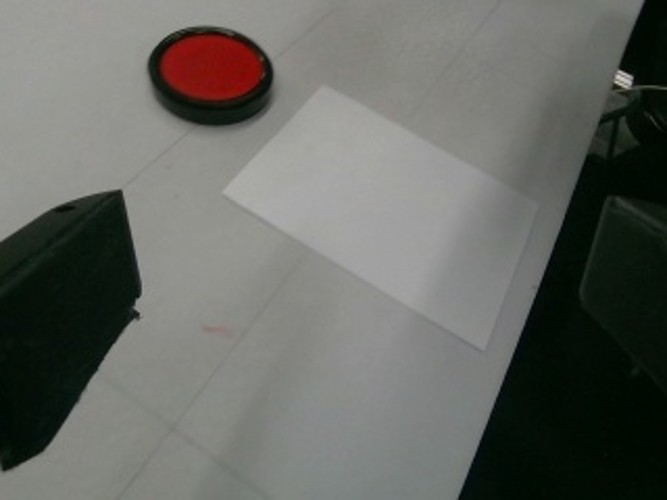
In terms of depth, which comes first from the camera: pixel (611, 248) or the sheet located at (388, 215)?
pixel (611, 248)

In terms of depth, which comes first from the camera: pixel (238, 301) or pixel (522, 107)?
pixel (238, 301)

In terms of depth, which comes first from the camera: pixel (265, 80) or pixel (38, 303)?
pixel (38, 303)

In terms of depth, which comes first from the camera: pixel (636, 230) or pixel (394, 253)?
pixel (636, 230)

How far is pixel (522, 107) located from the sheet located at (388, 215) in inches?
approx. 5.6 in

